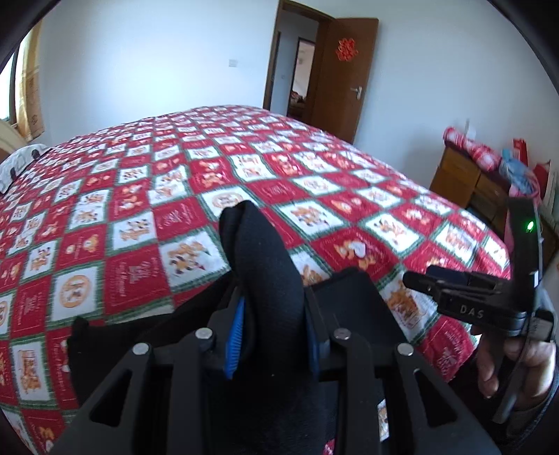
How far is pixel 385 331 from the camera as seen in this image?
17.2 cm

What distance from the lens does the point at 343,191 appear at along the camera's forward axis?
418 millimetres

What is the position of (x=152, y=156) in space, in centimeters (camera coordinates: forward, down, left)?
(51.8, -24.1, 35.2)

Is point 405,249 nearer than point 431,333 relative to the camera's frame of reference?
No

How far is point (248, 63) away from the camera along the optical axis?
1.766 meters

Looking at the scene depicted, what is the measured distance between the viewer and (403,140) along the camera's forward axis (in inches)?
69.77

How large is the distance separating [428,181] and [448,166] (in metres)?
0.734

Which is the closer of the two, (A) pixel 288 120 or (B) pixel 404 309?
(B) pixel 404 309

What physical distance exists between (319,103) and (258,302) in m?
3.068

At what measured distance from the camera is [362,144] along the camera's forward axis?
2228 millimetres

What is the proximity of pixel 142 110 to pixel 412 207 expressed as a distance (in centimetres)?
231.7

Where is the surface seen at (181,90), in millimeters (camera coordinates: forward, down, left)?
(1643, -1508, 934)

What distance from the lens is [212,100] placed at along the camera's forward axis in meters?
1.898

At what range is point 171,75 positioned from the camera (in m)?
1.470

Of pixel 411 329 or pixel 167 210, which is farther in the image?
pixel 167 210

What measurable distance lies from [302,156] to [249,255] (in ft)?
1.768

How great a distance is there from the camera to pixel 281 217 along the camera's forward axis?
324mm

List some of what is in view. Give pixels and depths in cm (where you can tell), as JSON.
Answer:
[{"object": "brown door", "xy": [346, 74], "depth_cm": 189.4}, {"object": "wooden cabinet", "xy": [468, 179]}, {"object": "black pants", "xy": [353, 301], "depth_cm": 18.9}]
